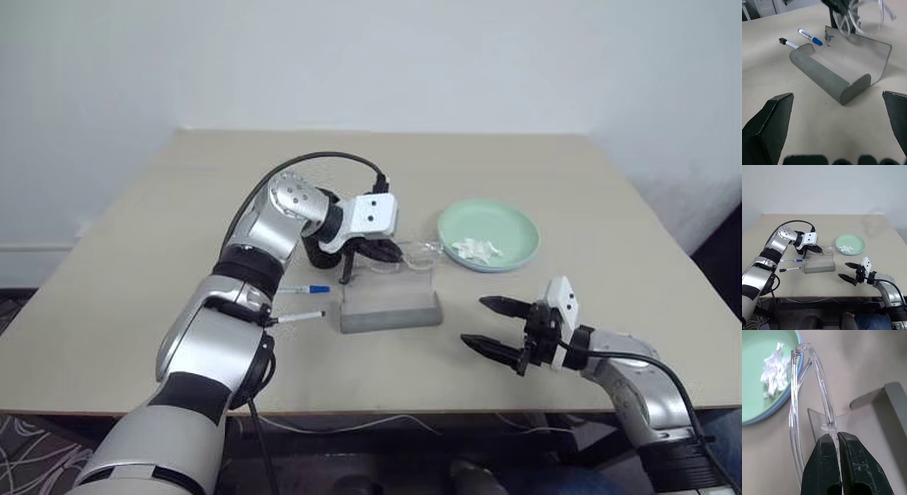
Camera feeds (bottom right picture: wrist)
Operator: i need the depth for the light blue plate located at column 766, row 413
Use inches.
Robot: 8.7 in.
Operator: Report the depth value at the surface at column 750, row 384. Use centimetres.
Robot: Maybe 26.8 cm.
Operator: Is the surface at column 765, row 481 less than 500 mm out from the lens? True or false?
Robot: true
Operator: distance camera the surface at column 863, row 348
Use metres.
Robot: I'd estimate 0.215 m.
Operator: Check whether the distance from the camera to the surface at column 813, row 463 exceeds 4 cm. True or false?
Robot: true
